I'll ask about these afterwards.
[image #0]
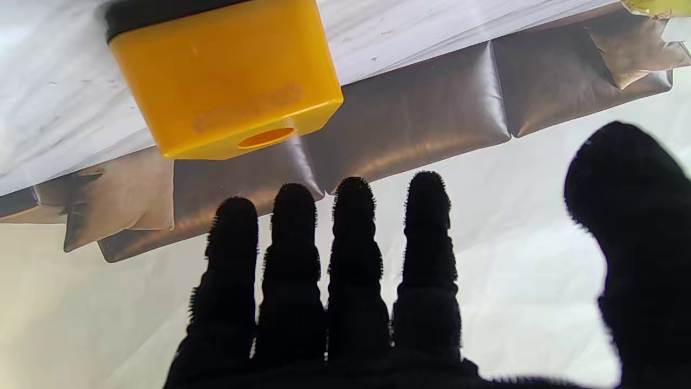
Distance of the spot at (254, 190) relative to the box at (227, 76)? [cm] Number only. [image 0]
38.9
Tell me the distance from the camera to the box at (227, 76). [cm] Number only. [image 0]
15.6
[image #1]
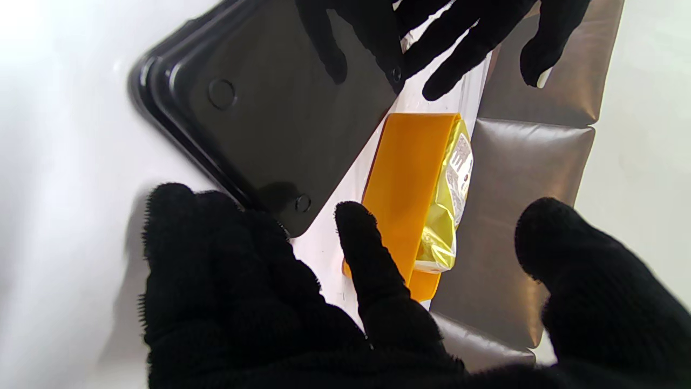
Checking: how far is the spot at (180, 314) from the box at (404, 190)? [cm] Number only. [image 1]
19.0
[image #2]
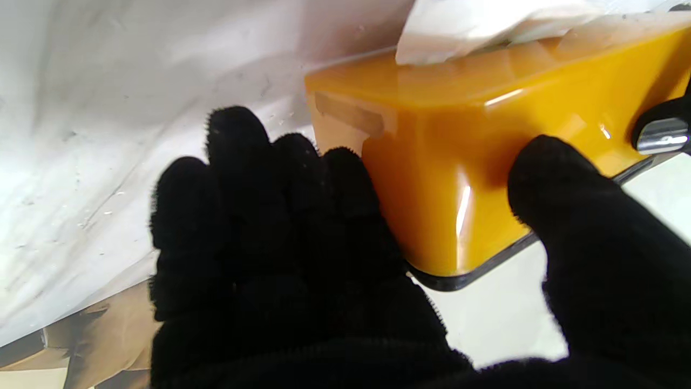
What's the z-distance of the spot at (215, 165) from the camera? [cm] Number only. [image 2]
9.9
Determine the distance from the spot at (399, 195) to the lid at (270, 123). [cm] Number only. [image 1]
14.2
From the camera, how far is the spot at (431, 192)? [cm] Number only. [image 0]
12.6
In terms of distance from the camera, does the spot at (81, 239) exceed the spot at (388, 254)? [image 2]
yes
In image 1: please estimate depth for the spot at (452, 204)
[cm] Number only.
24.1
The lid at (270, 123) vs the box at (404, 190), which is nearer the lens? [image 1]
lid
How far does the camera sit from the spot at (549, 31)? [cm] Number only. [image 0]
57.5
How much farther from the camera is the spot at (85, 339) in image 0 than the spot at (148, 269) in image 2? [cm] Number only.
7.3
